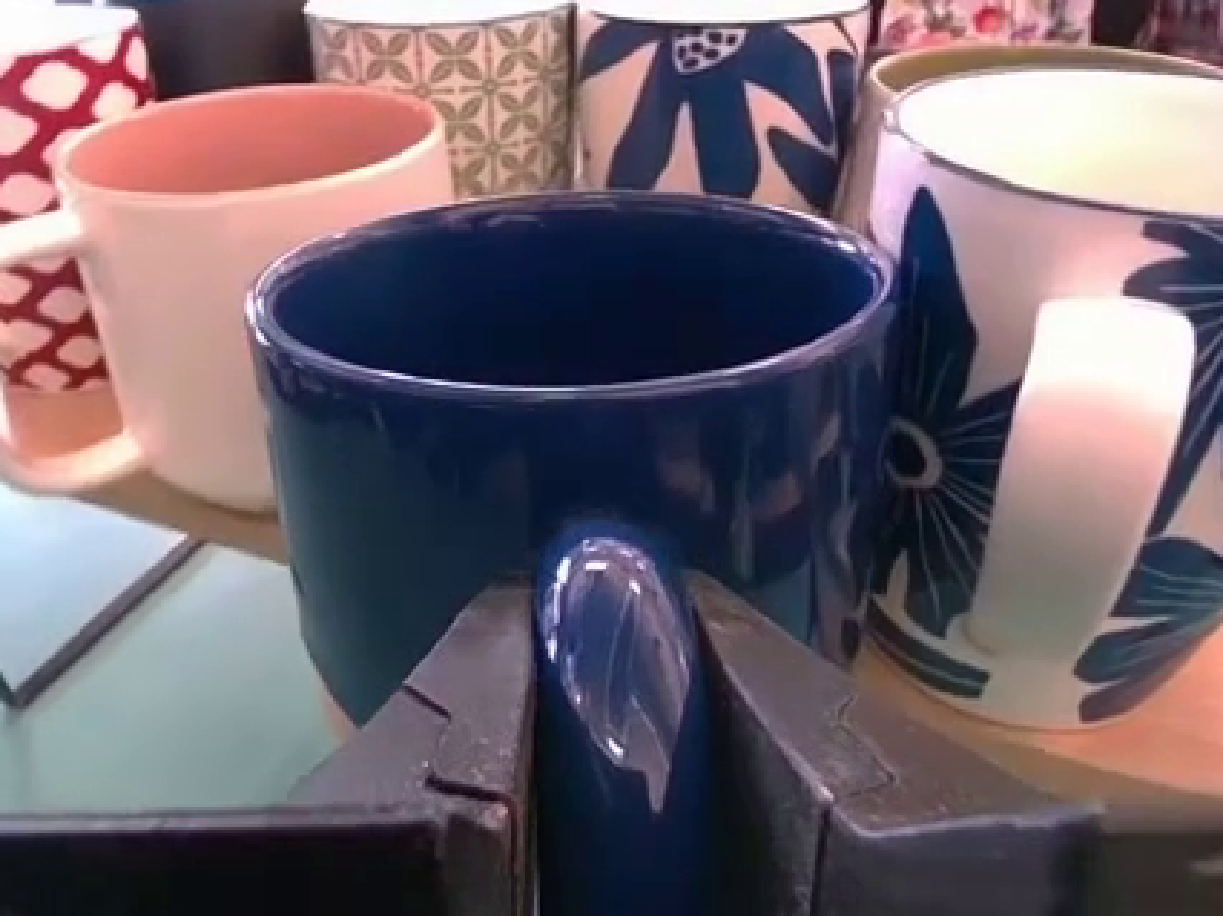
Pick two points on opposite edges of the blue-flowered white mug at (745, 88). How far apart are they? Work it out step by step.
Real size ≈ 7.6 cm
Edges: (580, 70), (854, 100)
Size in pixels = √((854 − 580)² + (100 − 70)²) = 276 px
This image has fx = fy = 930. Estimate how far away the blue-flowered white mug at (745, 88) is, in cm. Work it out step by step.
Depth = focal length × real size / size in pixels = 930 × 7.6 / 276 = 25.6 cm
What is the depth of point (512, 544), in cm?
11.4
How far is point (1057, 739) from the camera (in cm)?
18.4
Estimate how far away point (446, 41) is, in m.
0.257
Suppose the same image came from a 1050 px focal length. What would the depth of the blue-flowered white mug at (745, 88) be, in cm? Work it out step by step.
Depth = focal length × real size / size in pixels = 1050 × 7.6 / 276 = 28.9 cm
